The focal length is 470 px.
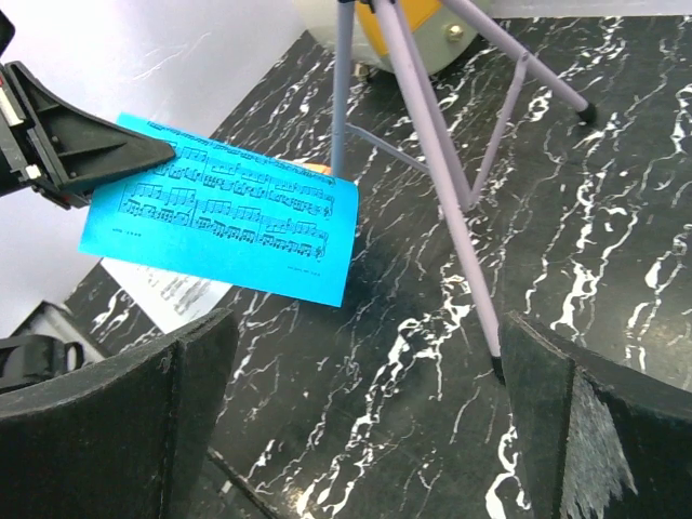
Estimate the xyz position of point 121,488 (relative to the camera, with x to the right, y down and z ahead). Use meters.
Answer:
(-0.041, 0.042, 0.089)

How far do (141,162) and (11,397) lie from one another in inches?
12.88

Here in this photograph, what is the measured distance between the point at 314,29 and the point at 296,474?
0.573 m

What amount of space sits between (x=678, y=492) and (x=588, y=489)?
0.027 metres

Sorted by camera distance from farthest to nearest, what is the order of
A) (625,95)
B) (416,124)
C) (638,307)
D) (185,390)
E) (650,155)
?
(625,95) → (650,155) → (638,307) → (416,124) → (185,390)

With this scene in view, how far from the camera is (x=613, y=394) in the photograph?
74 millimetres

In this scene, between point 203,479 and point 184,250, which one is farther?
point 203,479

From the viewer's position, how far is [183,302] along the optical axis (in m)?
0.647

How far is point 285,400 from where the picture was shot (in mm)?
484

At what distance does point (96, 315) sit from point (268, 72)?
1.737ft

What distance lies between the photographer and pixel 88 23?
2.391ft

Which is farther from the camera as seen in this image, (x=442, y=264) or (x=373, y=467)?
(x=442, y=264)

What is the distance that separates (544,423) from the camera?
10.3cm

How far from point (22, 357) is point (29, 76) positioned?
284mm

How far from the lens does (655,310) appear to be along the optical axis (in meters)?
0.362

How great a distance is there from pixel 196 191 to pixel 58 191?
0.308 ft

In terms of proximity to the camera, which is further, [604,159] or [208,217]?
[604,159]

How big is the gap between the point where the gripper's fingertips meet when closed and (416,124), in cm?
20.9

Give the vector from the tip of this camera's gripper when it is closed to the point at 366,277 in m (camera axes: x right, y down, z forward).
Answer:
(0.017, 0.001, 0.377)

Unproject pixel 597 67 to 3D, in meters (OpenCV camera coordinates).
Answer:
(0.306, -0.234, 0.542)

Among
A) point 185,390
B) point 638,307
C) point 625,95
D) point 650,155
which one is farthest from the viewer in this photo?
point 625,95

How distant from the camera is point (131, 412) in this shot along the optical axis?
0.092 metres

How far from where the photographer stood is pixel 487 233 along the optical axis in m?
0.483

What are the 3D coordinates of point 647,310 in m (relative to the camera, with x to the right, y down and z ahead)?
(0.251, 0.043, 0.366)

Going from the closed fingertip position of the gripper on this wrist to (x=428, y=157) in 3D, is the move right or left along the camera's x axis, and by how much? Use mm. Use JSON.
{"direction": "right", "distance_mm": 52}

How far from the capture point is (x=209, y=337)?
13.0cm

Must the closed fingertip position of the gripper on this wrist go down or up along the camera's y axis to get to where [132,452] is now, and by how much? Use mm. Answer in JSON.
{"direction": "down", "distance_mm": 18}
